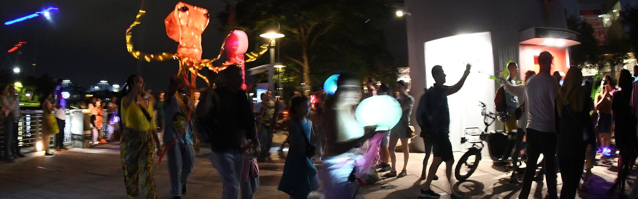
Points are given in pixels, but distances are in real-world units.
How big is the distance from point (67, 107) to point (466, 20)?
20.4 metres

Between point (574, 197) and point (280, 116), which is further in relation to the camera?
point (280, 116)

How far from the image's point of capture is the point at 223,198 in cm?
362

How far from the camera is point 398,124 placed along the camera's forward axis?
720 centimetres

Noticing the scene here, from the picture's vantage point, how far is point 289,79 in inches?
833

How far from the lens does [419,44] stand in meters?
9.84

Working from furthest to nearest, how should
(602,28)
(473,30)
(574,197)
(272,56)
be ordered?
1. (602,28)
2. (272,56)
3. (473,30)
4. (574,197)

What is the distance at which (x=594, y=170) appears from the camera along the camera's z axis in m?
6.98

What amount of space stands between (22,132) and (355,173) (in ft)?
36.3

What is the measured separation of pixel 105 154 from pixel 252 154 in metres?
8.26

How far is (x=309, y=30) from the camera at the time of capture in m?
18.8

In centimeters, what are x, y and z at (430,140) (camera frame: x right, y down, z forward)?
(145, 54, 542)

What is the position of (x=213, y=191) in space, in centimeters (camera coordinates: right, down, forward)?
(-161, 141, 634)

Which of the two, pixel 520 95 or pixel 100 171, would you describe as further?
pixel 100 171

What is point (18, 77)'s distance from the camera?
46.8m

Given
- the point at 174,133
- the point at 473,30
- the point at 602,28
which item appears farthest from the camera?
the point at 602,28

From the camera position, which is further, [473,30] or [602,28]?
[602,28]

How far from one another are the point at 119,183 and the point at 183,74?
2.11 m

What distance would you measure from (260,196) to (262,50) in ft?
10.8

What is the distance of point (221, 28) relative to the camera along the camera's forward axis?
19000mm

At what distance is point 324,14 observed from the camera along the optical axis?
17078 millimetres

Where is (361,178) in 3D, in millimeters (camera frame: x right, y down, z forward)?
(346, 651, 3408)

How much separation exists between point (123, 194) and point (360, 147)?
4346 mm
